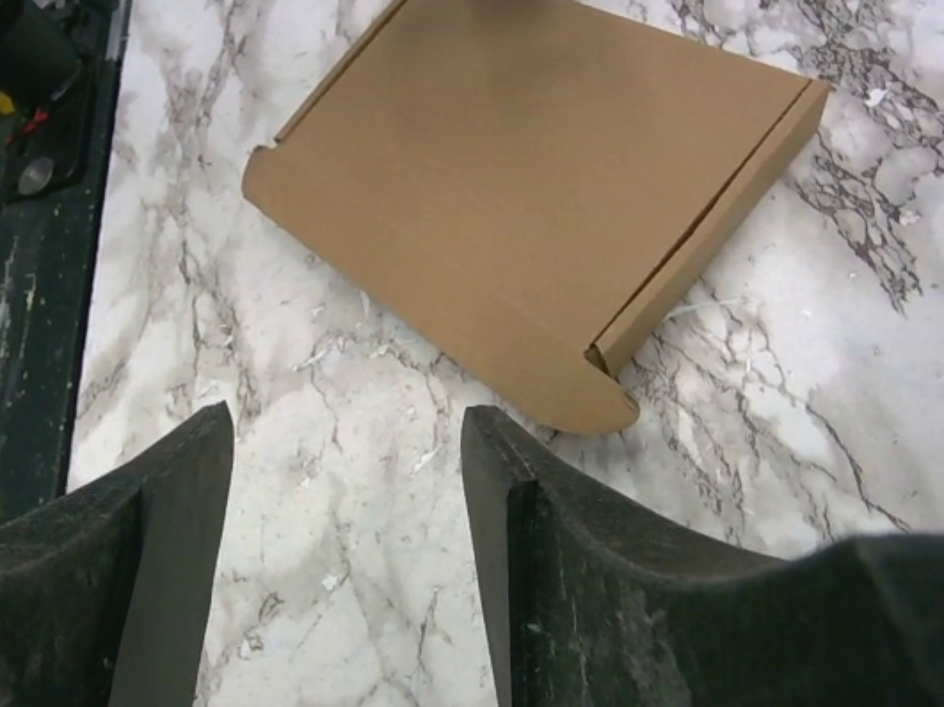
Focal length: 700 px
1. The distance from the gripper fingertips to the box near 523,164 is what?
roughly 17.7 centimeters
